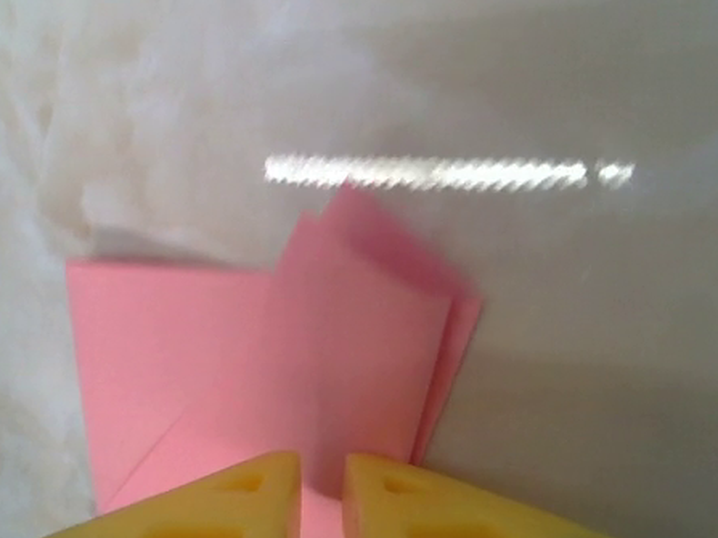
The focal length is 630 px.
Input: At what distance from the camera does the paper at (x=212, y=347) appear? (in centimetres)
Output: 10 centimetres.
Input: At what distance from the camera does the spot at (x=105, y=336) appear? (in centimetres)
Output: 11 centimetres.
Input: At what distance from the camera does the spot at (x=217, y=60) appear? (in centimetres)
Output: 9 centimetres.
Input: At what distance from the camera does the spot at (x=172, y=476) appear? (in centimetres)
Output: 11 centimetres.
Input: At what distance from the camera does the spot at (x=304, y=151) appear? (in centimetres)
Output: 9 centimetres.
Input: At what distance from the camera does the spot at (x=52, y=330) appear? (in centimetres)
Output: 12 centimetres.
